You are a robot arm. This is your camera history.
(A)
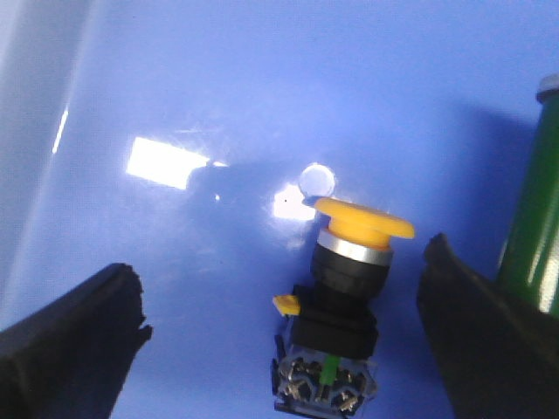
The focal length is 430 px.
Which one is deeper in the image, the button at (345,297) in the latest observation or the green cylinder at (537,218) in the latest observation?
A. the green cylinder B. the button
B. the button
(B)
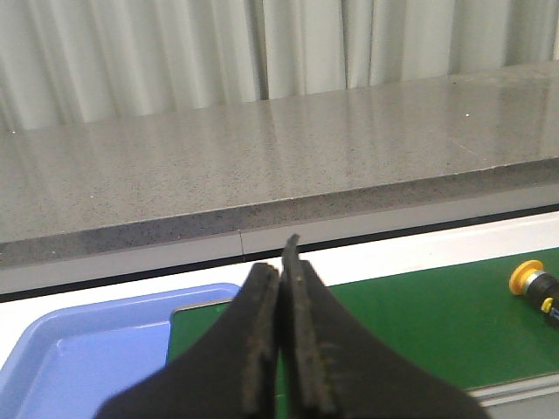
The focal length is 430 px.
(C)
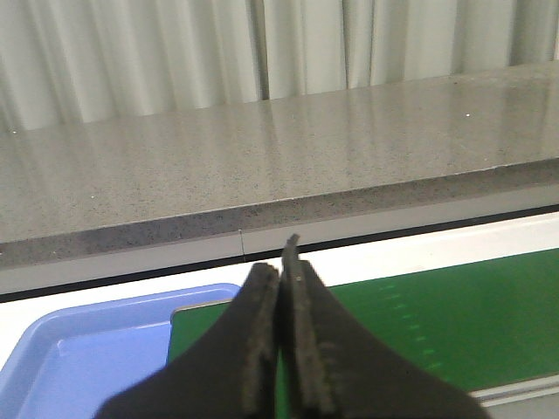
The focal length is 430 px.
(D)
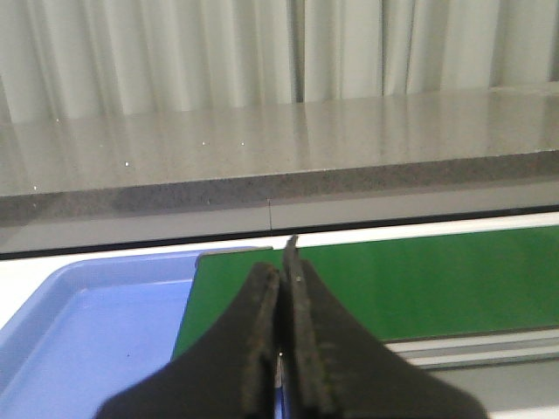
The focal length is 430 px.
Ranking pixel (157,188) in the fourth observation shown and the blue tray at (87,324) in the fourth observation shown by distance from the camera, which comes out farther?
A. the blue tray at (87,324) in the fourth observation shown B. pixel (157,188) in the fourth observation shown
B. pixel (157,188) in the fourth observation shown
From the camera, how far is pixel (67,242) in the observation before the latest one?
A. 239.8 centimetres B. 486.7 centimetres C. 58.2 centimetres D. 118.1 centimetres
C. 58.2 centimetres
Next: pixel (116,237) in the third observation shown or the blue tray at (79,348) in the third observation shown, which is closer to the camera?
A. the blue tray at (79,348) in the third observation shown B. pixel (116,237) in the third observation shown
A. the blue tray at (79,348) in the third observation shown
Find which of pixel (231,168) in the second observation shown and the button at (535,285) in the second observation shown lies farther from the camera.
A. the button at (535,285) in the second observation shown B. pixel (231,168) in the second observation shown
B. pixel (231,168) in the second observation shown
